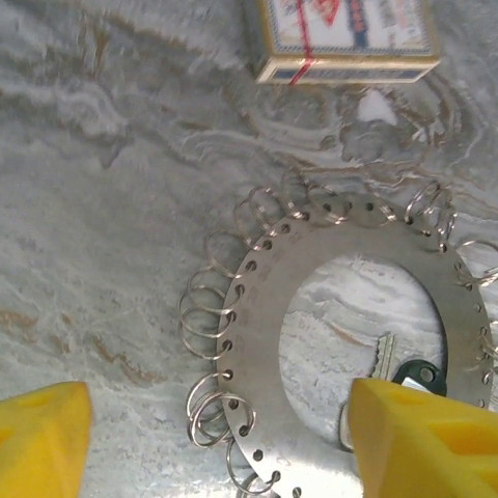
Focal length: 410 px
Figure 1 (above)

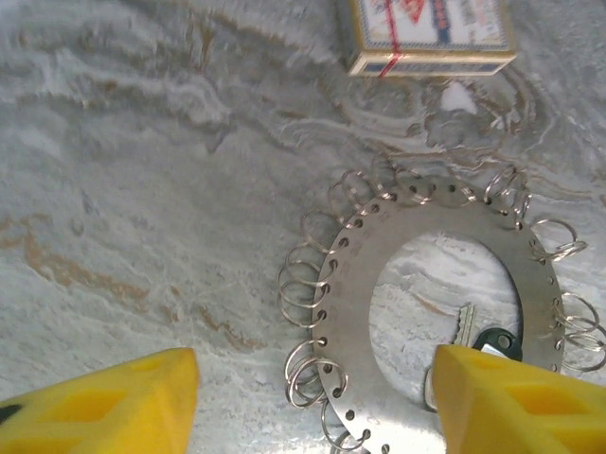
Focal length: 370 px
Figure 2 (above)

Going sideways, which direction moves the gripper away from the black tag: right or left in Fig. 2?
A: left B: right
A
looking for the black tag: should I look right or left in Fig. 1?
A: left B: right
B
